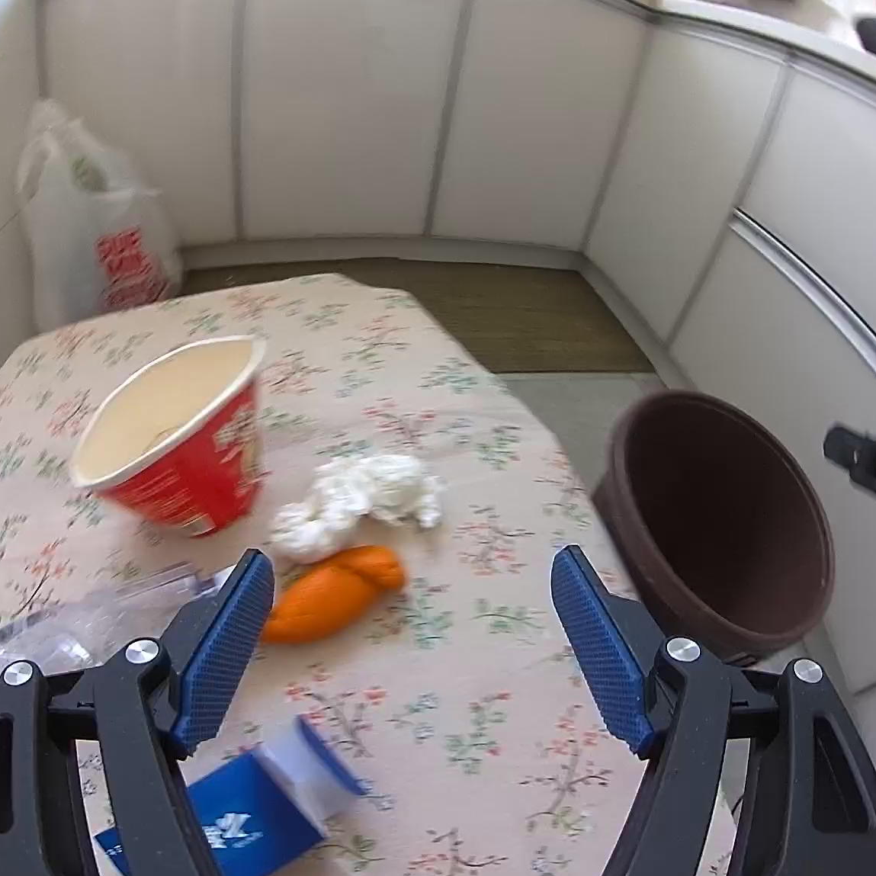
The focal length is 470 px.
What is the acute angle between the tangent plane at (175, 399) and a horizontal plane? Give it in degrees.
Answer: 28
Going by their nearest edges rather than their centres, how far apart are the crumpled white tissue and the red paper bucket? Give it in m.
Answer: 0.028
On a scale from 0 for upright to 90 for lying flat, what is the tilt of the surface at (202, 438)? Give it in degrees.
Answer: 9
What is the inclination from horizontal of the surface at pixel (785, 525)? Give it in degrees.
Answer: 85
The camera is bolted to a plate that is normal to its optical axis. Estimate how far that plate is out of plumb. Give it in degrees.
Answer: 48
